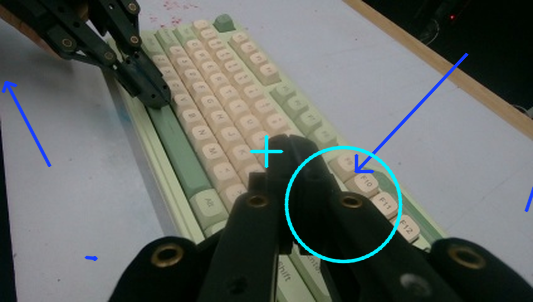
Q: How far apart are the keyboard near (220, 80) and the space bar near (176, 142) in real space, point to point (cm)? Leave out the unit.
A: 7.5
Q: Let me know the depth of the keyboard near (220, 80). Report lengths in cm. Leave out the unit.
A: 24.0
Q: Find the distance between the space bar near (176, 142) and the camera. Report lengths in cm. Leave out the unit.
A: 19.5
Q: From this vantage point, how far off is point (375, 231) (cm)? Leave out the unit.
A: 6.2
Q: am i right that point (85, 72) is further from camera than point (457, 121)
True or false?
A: False.
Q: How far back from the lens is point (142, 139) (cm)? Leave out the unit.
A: 20.3
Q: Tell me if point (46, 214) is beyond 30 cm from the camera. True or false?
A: False.
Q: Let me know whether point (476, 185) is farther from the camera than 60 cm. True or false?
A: False.
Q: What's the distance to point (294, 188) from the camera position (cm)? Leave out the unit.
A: 8.2
